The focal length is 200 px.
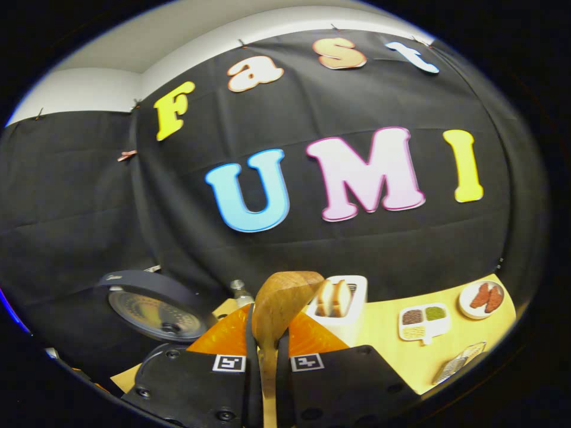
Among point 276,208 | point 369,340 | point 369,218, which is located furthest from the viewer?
point 276,208

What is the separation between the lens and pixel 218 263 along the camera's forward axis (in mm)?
709

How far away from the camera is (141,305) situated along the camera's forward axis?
0.25 meters

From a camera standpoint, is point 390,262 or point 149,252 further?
point 149,252

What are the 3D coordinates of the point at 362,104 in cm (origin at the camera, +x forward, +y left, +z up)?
(52.7, -28.1, 43.1)

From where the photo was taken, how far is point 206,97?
2.089 feet

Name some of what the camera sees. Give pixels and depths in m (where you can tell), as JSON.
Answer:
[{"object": "holder", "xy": [344, 306], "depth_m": 0.371}, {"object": "cooker lid", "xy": [153, 304]}, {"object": "spoon", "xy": [282, 299], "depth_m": 0.087}]

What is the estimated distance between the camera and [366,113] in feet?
1.74

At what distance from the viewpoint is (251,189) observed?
0.67 meters

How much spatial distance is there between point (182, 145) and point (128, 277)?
0.71 metres

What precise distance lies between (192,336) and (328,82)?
3.118 ft

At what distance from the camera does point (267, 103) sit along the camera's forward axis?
598mm

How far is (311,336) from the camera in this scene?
0.280 ft

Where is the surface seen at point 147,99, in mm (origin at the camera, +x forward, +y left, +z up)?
(673, 746, 757)

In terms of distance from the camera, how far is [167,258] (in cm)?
68.9

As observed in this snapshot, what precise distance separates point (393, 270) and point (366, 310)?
0.637 ft

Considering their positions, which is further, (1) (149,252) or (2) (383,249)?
(1) (149,252)

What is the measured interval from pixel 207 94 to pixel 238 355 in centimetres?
93.9
